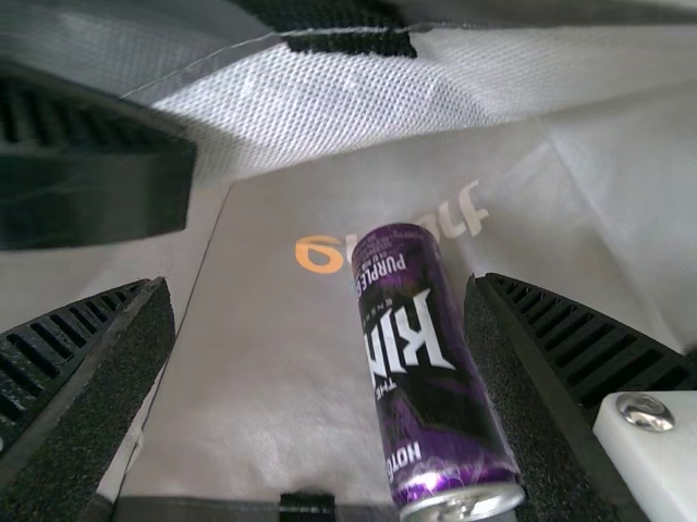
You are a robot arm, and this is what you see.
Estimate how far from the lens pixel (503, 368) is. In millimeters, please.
90 millimetres

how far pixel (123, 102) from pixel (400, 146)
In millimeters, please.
273 millimetres

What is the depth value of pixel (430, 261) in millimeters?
244 millimetres

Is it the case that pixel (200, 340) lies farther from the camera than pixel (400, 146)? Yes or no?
No

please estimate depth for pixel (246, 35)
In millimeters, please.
84 millimetres

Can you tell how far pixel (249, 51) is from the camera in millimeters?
86 millimetres

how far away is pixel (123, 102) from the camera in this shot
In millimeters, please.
90 millimetres

